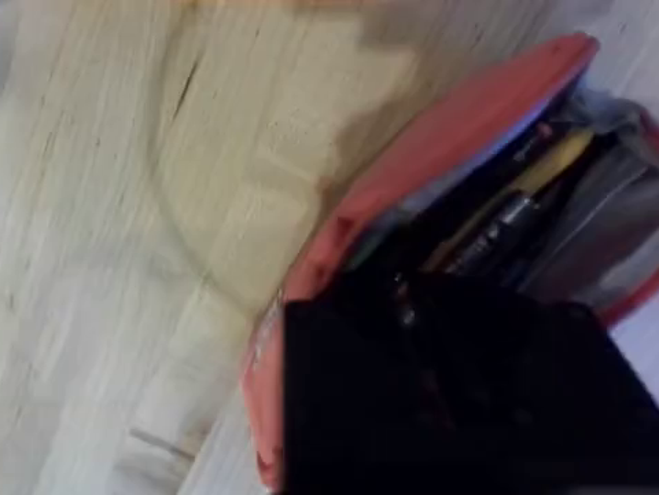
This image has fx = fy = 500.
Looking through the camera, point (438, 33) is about 23.0 centimetres away.
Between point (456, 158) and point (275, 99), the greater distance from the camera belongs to point (275, 99).
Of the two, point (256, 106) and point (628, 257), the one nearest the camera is point (628, 257).
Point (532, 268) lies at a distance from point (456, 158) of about 6.7 centimetres.
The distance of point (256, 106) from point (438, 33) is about 9.0 centimetres.
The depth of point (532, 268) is 21.4 centimetres.
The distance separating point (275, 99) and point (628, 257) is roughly 16.4 centimetres.
